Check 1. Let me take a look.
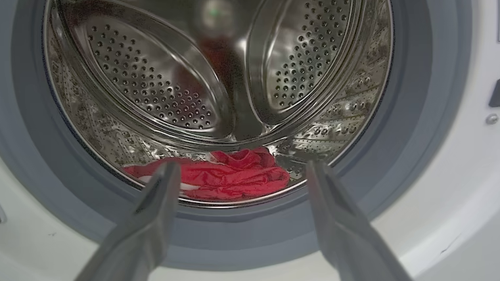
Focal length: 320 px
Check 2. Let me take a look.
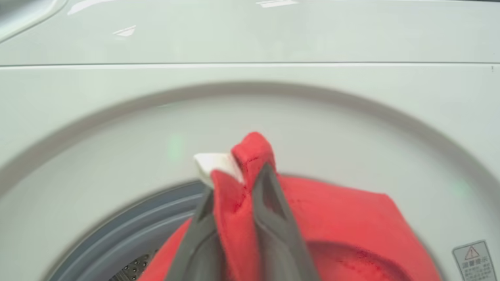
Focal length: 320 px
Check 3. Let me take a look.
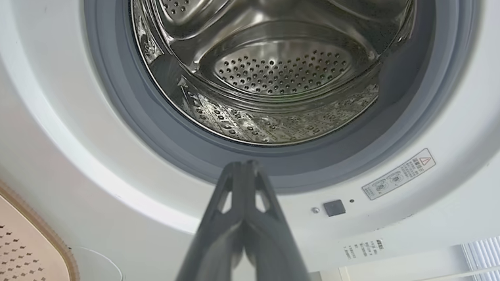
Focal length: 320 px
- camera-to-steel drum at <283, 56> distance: 71.5 cm
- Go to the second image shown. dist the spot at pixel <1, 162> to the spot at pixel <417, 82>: 25.7 cm
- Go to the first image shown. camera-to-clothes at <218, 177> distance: 41.5 cm
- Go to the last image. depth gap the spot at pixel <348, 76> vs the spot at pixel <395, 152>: 37.8 cm
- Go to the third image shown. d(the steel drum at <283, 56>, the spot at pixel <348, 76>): 14.9 cm
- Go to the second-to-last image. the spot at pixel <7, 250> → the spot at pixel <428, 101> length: 29.4 cm
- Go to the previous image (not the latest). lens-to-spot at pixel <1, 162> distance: 18.8 cm
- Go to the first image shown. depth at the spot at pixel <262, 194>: 40.0 cm
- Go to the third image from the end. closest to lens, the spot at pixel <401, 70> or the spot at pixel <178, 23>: the spot at pixel <401, 70>
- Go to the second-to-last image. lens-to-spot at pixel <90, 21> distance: 18.7 cm
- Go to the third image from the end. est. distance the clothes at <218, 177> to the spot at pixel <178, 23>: 29.9 cm
